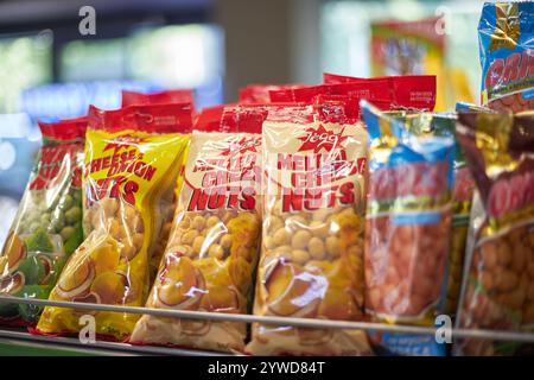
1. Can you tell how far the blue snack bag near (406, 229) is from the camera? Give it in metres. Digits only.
0.809
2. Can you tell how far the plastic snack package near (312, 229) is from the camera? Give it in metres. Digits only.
0.869
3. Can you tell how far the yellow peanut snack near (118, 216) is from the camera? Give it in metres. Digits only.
0.971
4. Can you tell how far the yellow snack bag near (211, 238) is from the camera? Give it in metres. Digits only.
0.914
